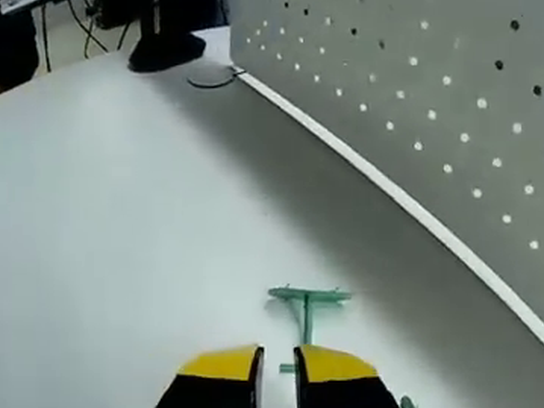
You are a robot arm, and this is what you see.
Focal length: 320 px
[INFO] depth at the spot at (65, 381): 12.0 cm
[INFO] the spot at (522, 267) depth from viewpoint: 15.9 cm
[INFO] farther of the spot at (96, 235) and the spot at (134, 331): The spot at (96, 235)
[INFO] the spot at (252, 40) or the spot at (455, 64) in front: The spot at (455, 64)
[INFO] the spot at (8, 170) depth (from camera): 21.2 cm
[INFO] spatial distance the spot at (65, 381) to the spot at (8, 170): 19.8 cm
